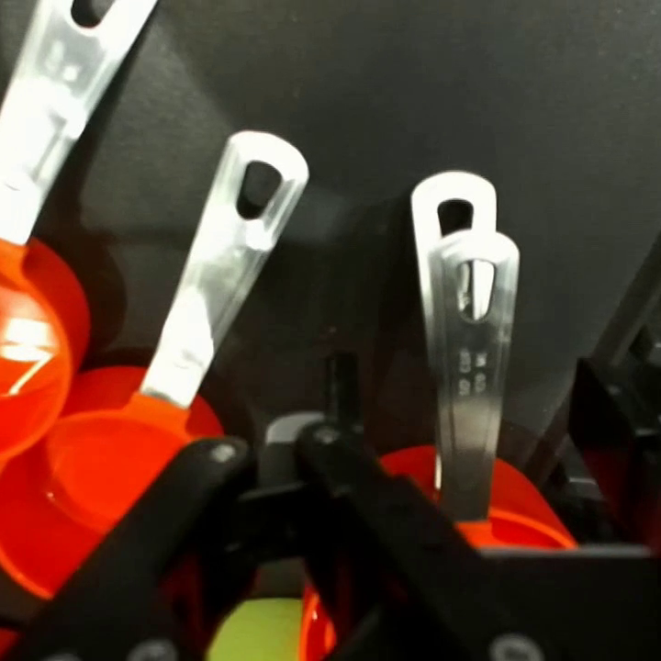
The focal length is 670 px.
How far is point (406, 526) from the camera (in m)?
0.092
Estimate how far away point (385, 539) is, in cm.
8.9
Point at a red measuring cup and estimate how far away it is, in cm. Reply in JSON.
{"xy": [61, 494], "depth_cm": 20.7}
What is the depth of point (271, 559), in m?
0.118
